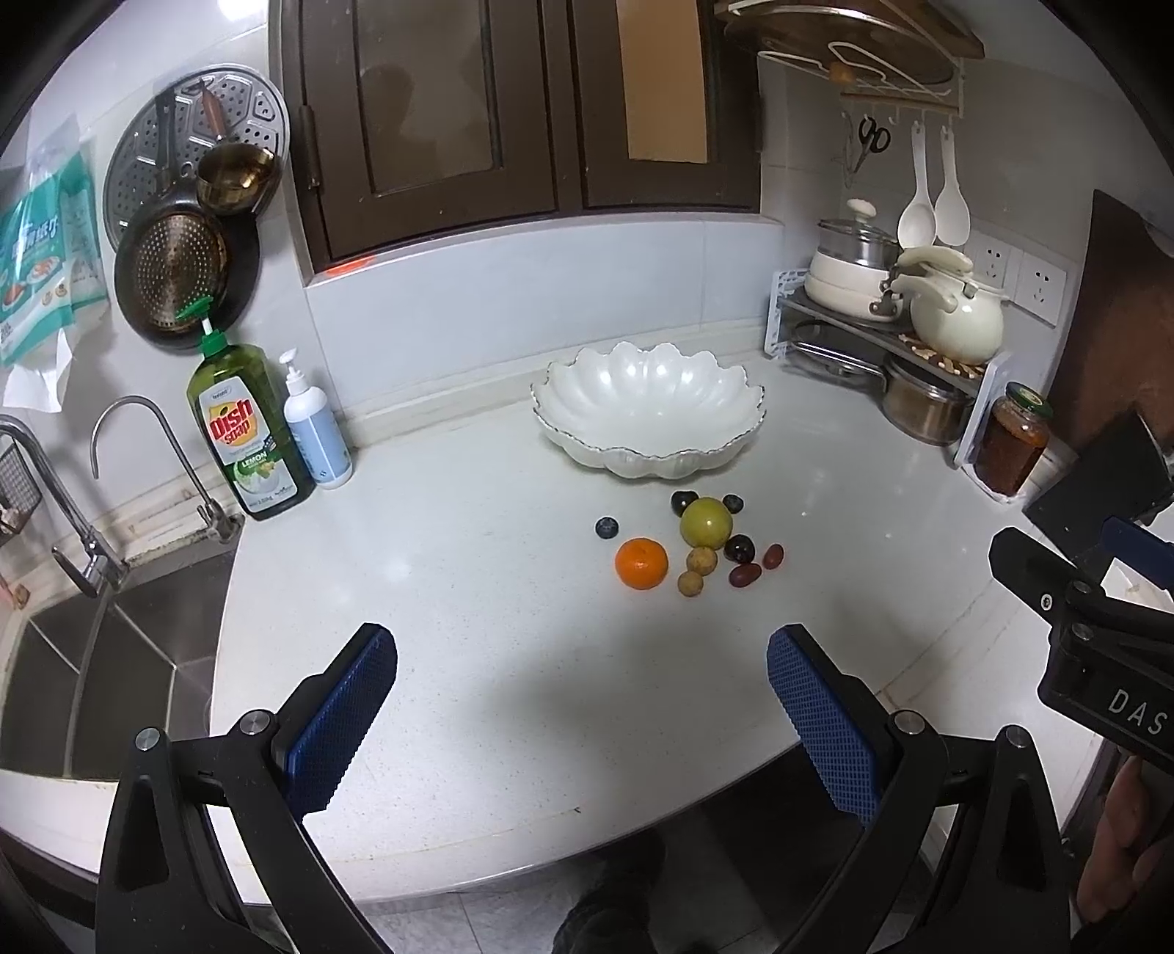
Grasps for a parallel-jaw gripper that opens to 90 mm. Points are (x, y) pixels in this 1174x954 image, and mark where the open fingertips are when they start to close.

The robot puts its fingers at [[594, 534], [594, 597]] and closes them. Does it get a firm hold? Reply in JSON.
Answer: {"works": false, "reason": "misses"}

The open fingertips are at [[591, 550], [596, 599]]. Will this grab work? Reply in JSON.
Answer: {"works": false, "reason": "misses"}

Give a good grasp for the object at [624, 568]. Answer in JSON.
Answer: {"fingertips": [[599, 576], [674, 556]]}

